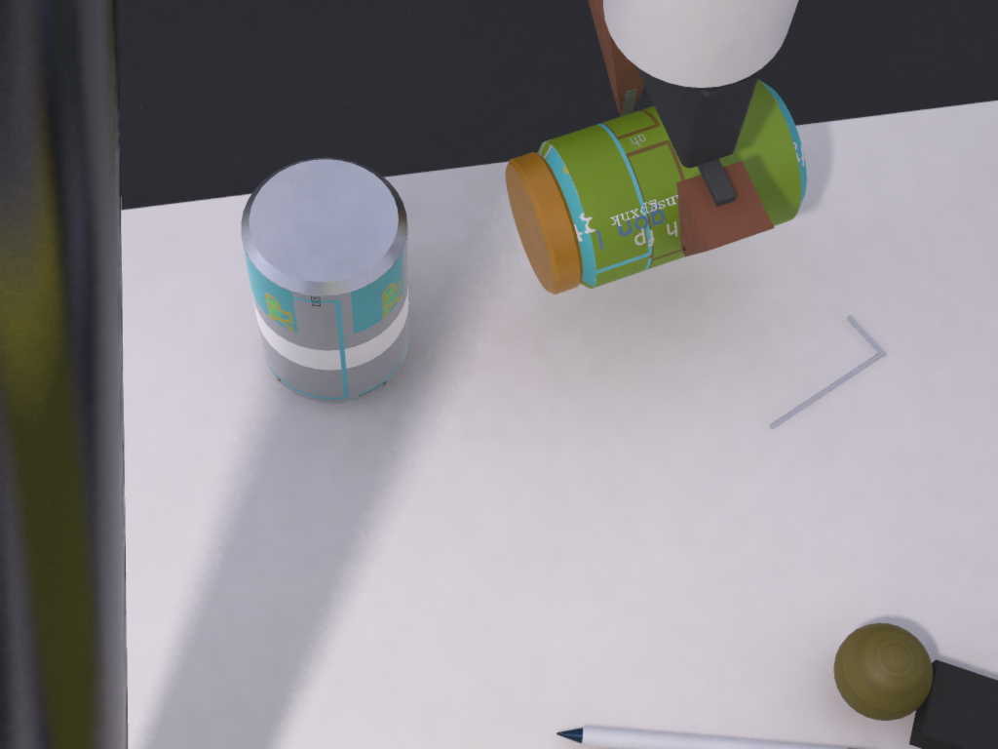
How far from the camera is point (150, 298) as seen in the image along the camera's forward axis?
2.438 ft

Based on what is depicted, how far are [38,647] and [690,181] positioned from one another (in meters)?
0.39

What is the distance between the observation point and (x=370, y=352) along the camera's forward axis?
682 mm

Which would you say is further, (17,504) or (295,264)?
(295,264)

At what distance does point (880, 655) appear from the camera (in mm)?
626

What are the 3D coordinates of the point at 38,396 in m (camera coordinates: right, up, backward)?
(-0.077, -0.004, -0.241)

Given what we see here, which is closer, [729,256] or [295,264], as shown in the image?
[295,264]

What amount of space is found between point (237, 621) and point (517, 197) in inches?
9.44

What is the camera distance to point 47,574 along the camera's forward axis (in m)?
0.28

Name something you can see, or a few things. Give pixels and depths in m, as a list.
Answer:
- ball (883, 672): 0.624 m
- hex key (837, 381): 0.736 m

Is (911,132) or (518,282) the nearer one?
(518,282)

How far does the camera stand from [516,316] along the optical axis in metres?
0.75

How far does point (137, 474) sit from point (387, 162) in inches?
35.75

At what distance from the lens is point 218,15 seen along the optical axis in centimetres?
164.7

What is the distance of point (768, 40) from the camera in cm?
53.2

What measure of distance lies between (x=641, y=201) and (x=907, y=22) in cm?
115.8

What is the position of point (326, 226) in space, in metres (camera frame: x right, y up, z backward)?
(-0.076, 0.065, -0.638)

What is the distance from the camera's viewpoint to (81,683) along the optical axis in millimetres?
318
